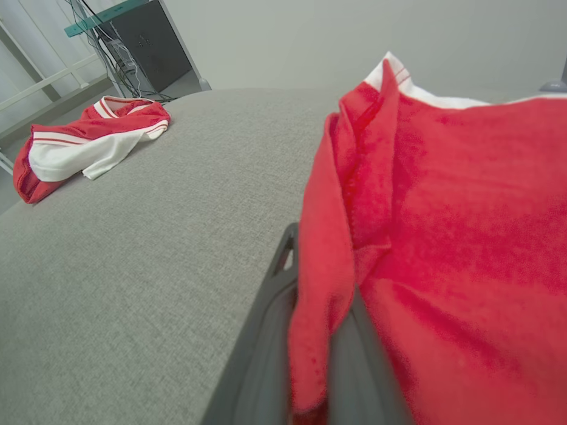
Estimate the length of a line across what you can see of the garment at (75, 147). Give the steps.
True size ≈ 19.5 cm
Edges: (13, 172), (165, 111)
Size in the image = √((165 − 13)² + (172 − 111)²) = 164 px
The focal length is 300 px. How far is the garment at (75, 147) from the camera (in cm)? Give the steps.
Depth = focal length × true size ÷ size in the image = 300 × 19.5 ÷ 164 = 35.7 cm
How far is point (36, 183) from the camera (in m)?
0.348
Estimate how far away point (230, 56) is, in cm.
83.6
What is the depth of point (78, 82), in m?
2.415
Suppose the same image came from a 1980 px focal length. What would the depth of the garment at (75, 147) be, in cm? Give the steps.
Depth = focal length × true size ÷ size in the image = 1980 × 19.5 ÷ 164 = 235.4 cm
